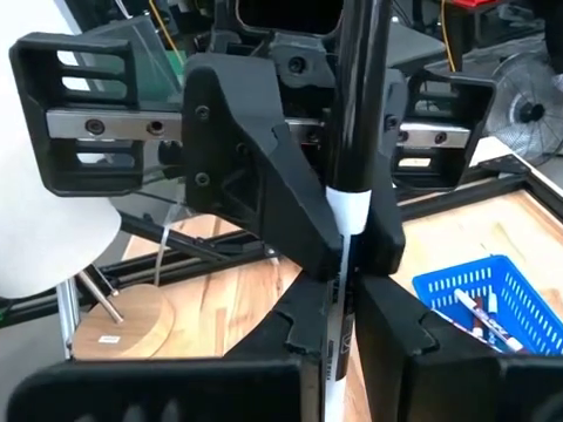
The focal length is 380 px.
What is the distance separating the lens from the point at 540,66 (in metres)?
1.74

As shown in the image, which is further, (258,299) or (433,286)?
(258,299)

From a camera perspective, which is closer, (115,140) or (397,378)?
(397,378)

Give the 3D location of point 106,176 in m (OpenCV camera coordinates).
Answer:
(-0.070, -0.014, 0.157)

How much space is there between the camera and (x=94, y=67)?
0.14 meters

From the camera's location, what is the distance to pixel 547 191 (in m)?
0.55

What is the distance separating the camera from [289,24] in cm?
15.8

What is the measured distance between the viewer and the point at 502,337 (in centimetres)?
38.3

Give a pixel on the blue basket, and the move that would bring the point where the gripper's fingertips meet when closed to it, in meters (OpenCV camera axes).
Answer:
(503,307), offset (0.241, 0.094, 0.317)

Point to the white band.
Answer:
(345, 210)

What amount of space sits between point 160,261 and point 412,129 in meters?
0.55

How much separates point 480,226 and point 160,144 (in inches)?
20.75

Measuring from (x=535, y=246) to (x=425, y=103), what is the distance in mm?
433

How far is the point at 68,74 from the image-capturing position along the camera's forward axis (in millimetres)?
132

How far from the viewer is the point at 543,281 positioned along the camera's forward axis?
1.461 feet

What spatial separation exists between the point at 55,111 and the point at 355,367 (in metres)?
0.40

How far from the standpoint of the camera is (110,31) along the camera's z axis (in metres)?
2.39

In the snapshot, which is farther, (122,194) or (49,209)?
(49,209)

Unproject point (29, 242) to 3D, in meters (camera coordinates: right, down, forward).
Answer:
(-0.263, 0.033, 0.414)
